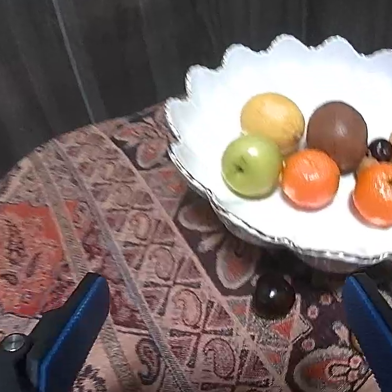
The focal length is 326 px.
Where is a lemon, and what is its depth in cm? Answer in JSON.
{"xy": [272, 115], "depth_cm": 26.3}
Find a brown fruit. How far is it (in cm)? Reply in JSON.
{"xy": [336, 136], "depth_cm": 25.2}
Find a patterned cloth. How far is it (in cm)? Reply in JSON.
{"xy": [123, 231], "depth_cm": 25.6}
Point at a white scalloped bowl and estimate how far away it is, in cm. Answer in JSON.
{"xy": [335, 56], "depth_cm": 33.5}
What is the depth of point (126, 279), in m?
0.225
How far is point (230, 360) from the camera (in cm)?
18.1
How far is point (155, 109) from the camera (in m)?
0.377
